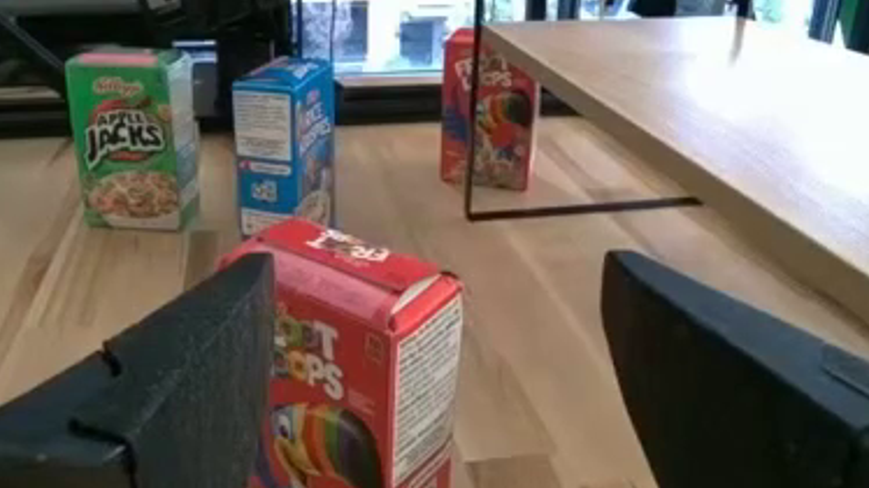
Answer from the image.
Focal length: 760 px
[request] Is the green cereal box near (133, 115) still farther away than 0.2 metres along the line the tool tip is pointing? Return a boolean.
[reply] True
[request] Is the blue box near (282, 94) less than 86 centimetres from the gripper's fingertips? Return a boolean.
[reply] True
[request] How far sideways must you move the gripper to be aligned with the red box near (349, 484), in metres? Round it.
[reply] Approximately 0.02 metres to the left.
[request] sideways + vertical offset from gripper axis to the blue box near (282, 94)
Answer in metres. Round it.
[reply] Move 0.07 metres to the left and 0.07 metres down.
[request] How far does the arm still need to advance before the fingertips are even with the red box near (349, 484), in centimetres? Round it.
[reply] The red box near (349, 484): 10 centimetres.
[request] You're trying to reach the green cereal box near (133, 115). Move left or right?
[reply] For the green cereal box near (133, 115), it's left.
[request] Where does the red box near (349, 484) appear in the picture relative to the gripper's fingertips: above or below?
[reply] The red box near (349, 484) appears below the gripper's fingertips in the picture.
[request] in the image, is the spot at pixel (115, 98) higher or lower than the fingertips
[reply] The spot at pixel (115, 98) is higher in the image.
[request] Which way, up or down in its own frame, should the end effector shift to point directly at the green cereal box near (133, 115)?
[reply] The gripper should go down.
